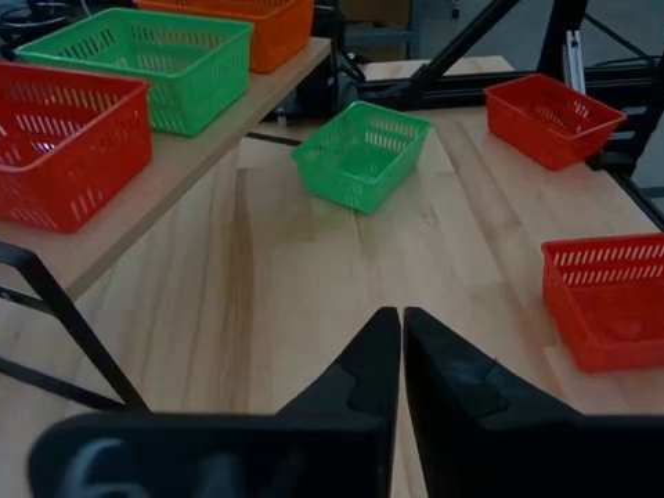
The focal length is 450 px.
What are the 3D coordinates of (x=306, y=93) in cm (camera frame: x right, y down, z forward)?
(-3.6, -22.7, 66.0)

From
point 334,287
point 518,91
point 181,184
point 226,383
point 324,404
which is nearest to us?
point 324,404

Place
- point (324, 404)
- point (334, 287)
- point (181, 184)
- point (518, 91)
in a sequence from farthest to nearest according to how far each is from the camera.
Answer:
point (518, 91), point (334, 287), point (181, 184), point (324, 404)

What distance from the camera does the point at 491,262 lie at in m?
0.456

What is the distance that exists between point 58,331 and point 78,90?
21.7cm

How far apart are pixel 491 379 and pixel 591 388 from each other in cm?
35.3

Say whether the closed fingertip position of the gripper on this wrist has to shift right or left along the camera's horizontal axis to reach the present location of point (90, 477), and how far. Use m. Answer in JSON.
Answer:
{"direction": "left", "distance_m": 0.037}

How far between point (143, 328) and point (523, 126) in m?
0.514

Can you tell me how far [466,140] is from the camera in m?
0.625

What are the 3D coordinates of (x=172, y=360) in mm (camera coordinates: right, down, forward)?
(-135, 95, 392)

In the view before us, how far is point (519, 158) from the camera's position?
58.6 centimetres

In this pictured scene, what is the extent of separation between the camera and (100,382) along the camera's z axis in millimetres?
382

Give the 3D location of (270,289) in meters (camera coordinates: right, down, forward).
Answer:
(-0.059, 0.040, 0.444)

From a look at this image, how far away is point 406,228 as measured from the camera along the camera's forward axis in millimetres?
497

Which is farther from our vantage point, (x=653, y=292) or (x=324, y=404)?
(x=653, y=292)

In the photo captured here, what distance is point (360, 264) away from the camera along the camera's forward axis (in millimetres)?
462

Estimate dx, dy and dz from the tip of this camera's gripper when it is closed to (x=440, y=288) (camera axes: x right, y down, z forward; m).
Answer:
(0.088, 0.019, 0.325)

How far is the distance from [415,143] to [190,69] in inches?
11.03

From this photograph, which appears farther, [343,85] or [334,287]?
[343,85]

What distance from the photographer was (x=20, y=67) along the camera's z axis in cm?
34.1

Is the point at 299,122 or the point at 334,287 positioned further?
the point at 299,122

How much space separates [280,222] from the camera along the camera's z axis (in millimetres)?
517

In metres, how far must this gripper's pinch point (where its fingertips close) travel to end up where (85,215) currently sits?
0.260

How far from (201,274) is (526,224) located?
35.7 centimetres

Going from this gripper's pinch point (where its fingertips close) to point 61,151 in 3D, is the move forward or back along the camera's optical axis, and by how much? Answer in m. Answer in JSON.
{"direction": "forward", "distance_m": 0.151}

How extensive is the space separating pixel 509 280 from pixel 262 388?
0.258 metres

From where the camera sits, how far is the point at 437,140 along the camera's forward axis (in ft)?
2.060
